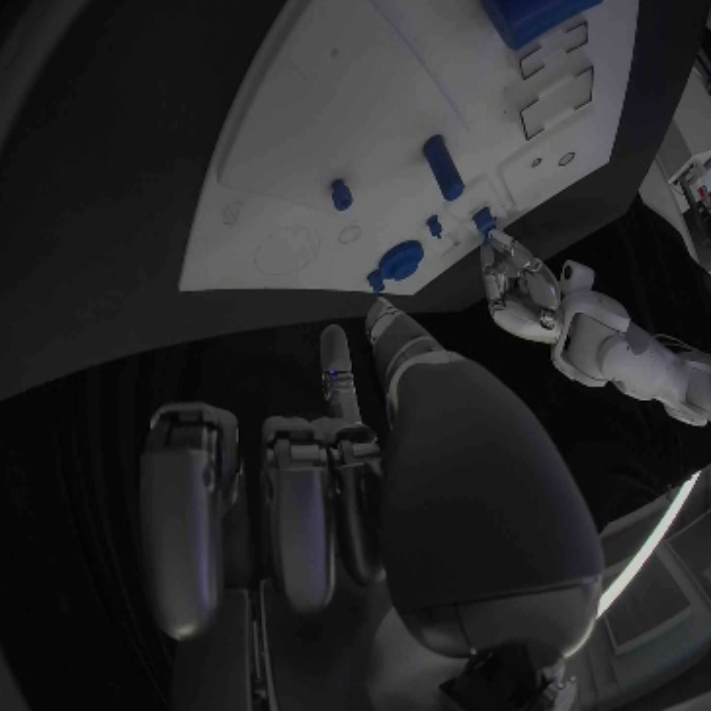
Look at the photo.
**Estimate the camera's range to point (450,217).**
About 29 centimetres from the camera.

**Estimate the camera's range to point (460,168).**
About 21 centimetres from the camera.

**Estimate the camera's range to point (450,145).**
About 17 centimetres from the camera.

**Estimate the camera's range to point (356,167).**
About 17 centimetres from the camera.

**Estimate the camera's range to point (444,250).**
About 37 centimetres from the camera.

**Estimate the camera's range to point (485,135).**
About 18 centimetres from the camera.

